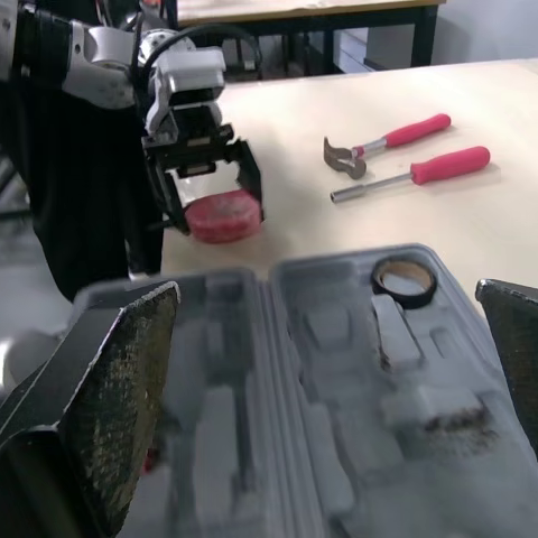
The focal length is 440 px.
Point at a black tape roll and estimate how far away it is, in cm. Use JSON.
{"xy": [404, 268], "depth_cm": 30.7}
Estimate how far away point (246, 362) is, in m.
0.27
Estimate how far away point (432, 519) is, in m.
0.20
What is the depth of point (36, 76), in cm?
35.4
